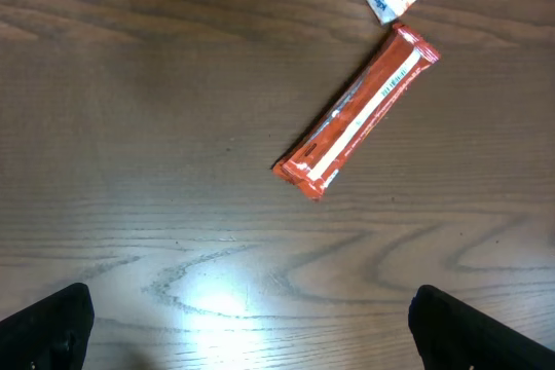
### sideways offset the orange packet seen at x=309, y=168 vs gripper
Right: 5.4 centimeters.

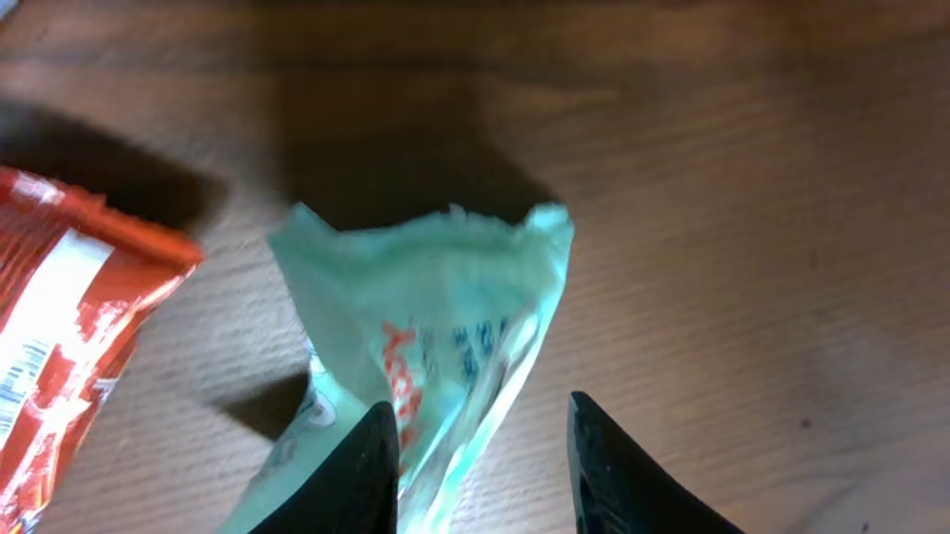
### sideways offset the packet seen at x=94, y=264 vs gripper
Left: 8.2 centimeters.

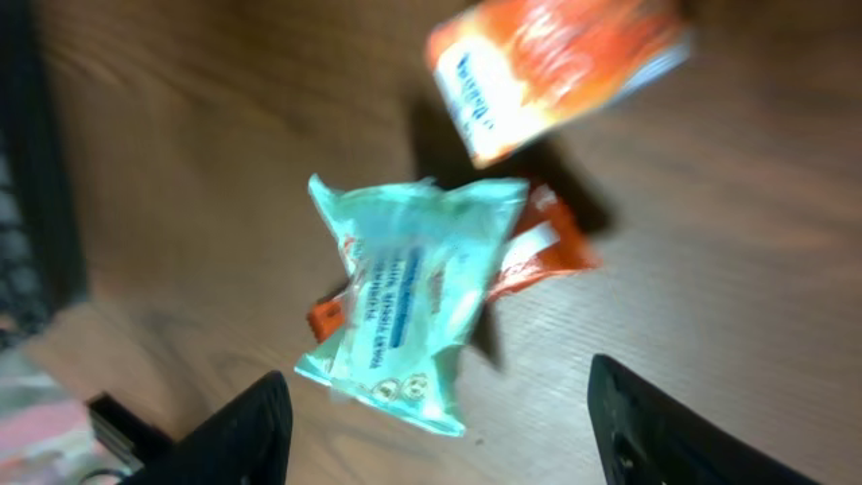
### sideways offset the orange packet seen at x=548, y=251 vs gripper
Right: 4.9 centimeters.

